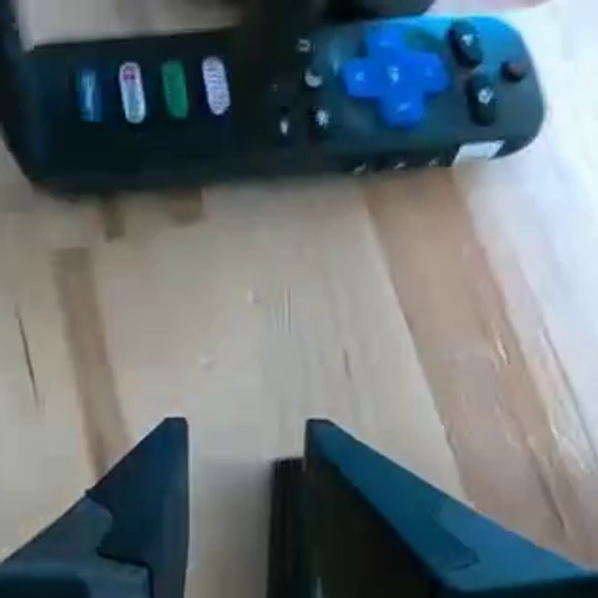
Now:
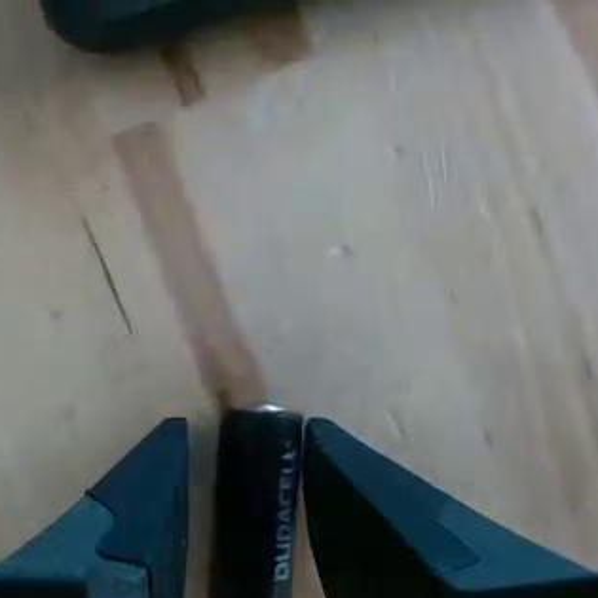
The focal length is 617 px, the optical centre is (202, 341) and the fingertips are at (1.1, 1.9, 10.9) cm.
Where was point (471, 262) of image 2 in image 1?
[298, 387]
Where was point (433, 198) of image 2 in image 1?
[277, 337]
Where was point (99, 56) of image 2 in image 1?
[51, 195]
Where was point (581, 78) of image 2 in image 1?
[384, 272]
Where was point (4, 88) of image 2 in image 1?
out of view
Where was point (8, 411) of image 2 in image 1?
out of view
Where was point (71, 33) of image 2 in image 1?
[39, 179]
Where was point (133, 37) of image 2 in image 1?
[85, 190]
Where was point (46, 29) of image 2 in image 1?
[20, 174]
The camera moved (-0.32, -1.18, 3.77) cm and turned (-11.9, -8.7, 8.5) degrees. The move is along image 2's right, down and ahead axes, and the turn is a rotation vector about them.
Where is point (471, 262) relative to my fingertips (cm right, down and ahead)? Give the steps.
Match in image 1: (298, 387)
Lens distortion: small
With the camera's turn undone = (298, 387) rotated by (11.9, 8.7, -8.5) degrees = (395, 235)
Shift in x = 395 - 471 = -76 px
Pixels from centre = 395 - 202 = 193 px
Depth = (focal length * move right - pixels from centre * move ahead) / shift = (617 * (-0.32) - 193 * 3.77) / (-76) = (-197.44 - 727.61) / (-76) = -925.05 / (-76) = 12.2 cm
Right of the camera = (x - centre x) * depth / focal length = (471 - 202) * 12.2 / 617 = 5.3 cm
Down from the camera = (y - centre y) * depth / focal length = (262 - 341) * 12.2 / 617 = -1.6 cm
From the fingertips = (right, down, depth) - fingertips = (5.3, -1.6, 12.2) - (1.1, 1.9, 10.9) = (4.2, -3.5, 1.3) cm
Would closing now pinch that exact spot? no
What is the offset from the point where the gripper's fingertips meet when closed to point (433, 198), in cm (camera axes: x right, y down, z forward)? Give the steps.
Match in image 1: (277, 337)
Lens distortion: small
With the camera's turn undone = (277, 337) rotated by (11.9, 8.7, -8.5) degrees = (366, 186)
Shift in x = 366 - 433 = -67 px
Pixels from centre = 366 - 202 = 164 px
Depth = (focal length * move right - pixels from centre * move ahead) / shift = (617 * (-0.32) - 164 * 3.77) / (-67) = (-197.44 - 618.28) / (-67) = -815.72 / (-67) = 12.2 cm
Right of the camera = (x - centre x) * depth / focal length = (433 - 202) * 12.2 / 617 = 4.6 cm
Down from the camera = (y - centre y) * depth / focal length = (198 - 341) * 12.2 / 617 = -2.8 cm
From the fingertips = (right, down, depth) - fingertips = (4.6, -2.8, 12.2) - (1.1, 1.9, 10.9) = (3.5, -4.7, 1.3) cm
Would closing now pinch that exact spot? no
